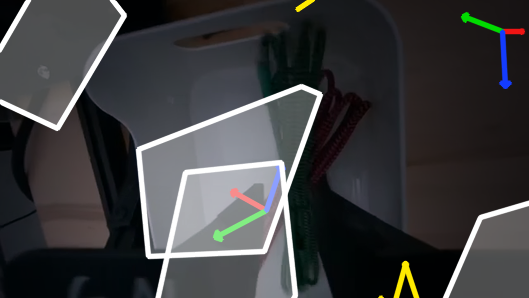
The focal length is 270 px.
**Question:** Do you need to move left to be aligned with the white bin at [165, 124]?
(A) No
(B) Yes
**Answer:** (B)

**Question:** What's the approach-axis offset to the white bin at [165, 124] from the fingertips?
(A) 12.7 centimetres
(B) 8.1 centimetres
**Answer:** (B)

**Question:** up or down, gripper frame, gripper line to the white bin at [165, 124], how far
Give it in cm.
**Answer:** 1.0 centimetres up

